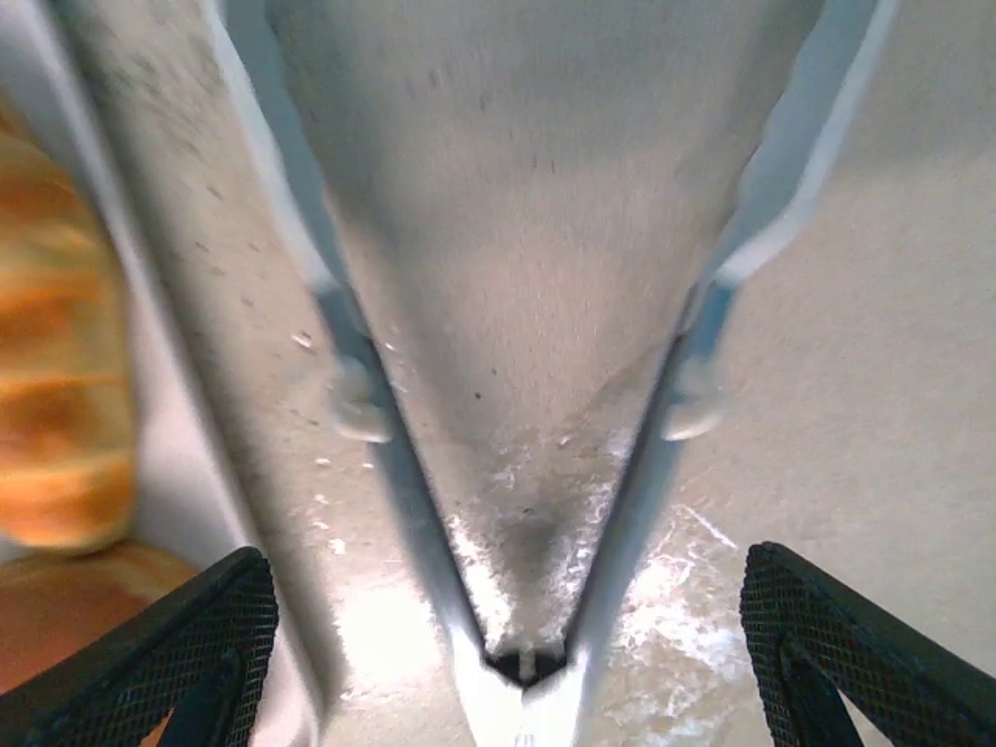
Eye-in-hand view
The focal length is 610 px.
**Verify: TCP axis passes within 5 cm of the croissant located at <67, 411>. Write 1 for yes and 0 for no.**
0

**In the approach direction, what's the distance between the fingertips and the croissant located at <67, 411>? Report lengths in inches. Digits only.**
2.3

